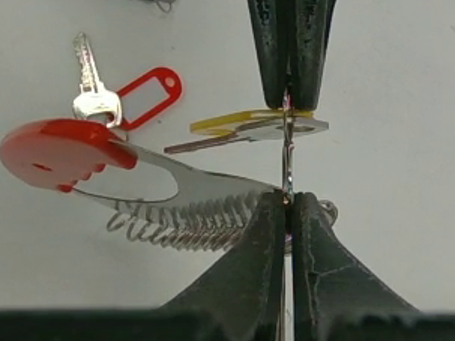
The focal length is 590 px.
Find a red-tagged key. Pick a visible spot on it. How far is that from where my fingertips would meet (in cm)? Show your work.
Where the fingertips would meet: pixel (291, 203), depth ≈ 14.9 cm
Red-tagged key: pixel (153, 93), depth ≈ 32.6 cm
Forward = object depth - fingertip depth = 32.6 - 14.9 = 17.7 cm
Right of the fingertips ≈ -7.9 cm
Down from the fingertips ≈ -4.1 cm
Straight-line distance = √(forward² + right² + down²) = √(17.7² + (-7.9)² + (-4.1)²) = 19.8 cm
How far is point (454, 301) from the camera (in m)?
0.466
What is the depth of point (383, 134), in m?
0.441
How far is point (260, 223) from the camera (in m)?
0.119
